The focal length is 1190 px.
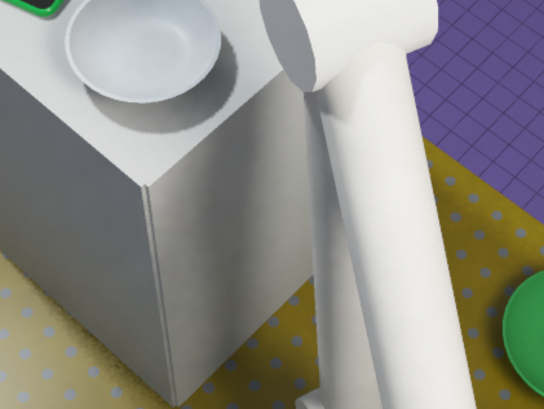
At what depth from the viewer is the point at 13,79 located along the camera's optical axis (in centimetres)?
86.5

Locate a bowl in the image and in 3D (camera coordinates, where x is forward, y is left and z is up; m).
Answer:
[142, 40], at (0.880, 0.095, 0.121)

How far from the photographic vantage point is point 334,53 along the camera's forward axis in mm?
645

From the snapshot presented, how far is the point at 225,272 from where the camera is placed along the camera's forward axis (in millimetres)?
1059

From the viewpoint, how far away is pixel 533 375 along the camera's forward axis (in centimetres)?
121.7

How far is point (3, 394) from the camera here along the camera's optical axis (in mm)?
1209

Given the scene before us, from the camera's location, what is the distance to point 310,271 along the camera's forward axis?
49.93 inches

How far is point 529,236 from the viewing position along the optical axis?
1.313m

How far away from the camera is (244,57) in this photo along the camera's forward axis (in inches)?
34.65

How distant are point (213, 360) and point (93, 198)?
0.332 meters

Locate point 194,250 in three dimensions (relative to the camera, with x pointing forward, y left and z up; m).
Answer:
(0.966, 0.063, -0.037)

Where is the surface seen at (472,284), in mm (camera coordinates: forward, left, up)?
(1282, -217, -86)
